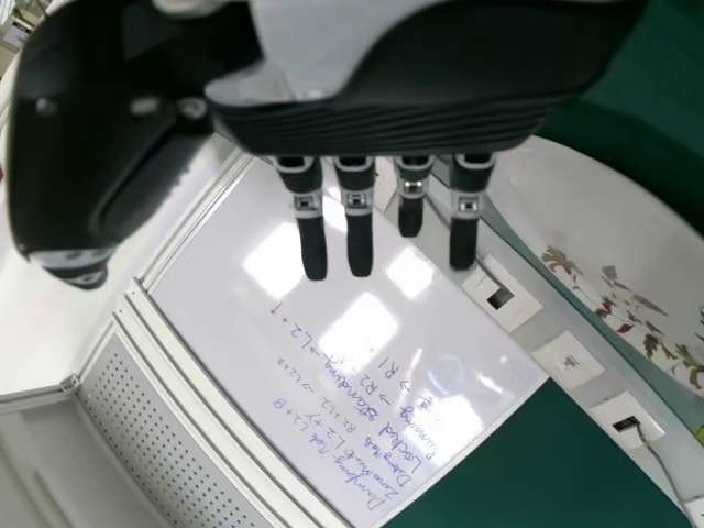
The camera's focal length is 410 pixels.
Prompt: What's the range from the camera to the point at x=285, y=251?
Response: ~72.1 cm

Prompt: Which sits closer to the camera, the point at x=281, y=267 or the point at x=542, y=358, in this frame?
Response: the point at x=542, y=358

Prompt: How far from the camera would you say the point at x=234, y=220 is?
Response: ~74.3 cm

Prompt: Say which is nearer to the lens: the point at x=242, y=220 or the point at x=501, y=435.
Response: the point at x=501, y=435

